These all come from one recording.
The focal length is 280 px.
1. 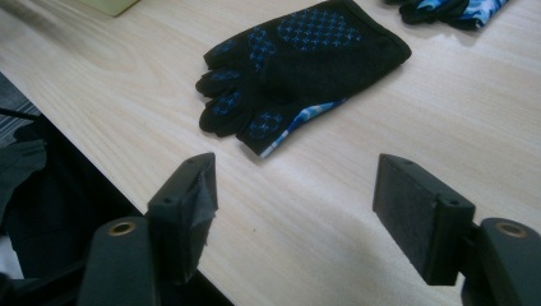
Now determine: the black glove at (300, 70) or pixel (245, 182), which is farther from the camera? The black glove at (300, 70)
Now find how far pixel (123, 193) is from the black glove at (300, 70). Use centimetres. 12.2 centimeters
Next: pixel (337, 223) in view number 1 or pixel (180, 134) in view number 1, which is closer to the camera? Pixel (337, 223) in view number 1
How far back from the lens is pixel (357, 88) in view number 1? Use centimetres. 16.2 centimeters
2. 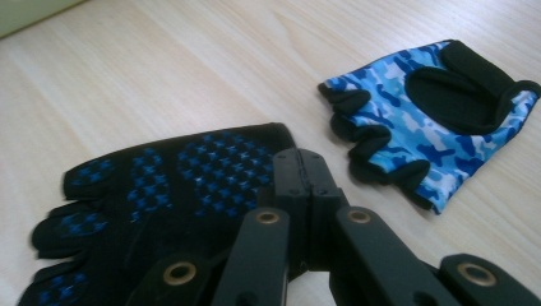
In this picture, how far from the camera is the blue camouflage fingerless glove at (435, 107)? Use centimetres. 15.6 centimeters
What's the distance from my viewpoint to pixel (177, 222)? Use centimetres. 12.0 centimeters
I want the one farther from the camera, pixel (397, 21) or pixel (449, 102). Pixel (397, 21)
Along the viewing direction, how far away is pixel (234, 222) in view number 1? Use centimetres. 13.2 centimeters
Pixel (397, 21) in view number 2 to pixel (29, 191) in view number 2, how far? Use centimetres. 25.0 centimeters
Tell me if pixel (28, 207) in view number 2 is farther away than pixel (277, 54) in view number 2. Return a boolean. False
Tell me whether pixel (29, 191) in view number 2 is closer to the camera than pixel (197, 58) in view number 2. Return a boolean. True
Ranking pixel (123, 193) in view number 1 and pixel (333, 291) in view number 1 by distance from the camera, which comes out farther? Pixel (123, 193) in view number 1
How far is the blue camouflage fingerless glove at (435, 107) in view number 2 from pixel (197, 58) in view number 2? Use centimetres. 14.5 centimeters
